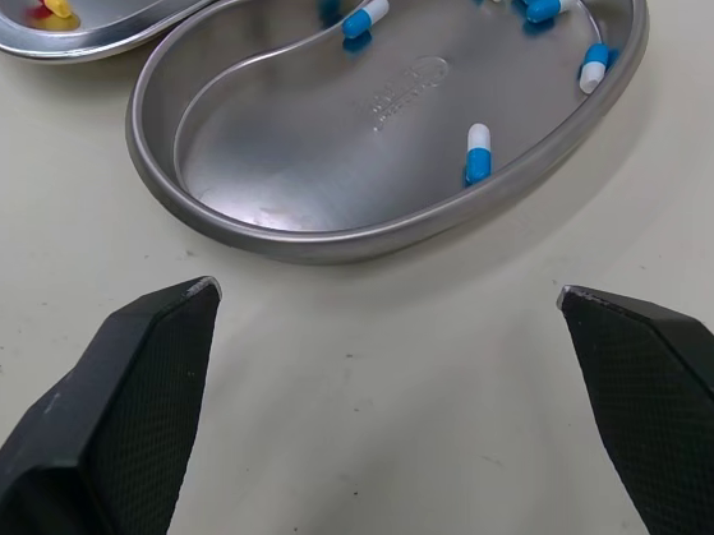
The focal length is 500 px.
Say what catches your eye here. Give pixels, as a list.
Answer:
- tray [137, 4]

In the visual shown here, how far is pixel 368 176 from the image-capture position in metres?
0.16

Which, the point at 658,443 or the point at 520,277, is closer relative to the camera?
the point at 658,443

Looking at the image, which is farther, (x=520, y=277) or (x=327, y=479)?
(x=520, y=277)

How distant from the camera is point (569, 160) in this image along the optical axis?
16.1 centimetres

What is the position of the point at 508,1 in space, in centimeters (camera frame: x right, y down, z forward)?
(5.9, -10.3, 19.1)

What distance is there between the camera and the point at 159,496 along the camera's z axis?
0.228ft

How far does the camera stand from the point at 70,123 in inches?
7.11

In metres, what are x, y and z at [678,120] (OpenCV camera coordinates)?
(0.109, -0.050, 0.167)

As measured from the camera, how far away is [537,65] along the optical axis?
176mm

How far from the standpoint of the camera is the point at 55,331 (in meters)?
0.14

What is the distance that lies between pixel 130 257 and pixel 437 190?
0.10m

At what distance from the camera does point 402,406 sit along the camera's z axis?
5.01 inches

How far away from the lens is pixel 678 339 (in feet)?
0.23

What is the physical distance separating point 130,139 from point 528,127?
12.5 centimetres

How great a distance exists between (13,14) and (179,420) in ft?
0.62

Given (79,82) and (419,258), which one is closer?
(419,258)
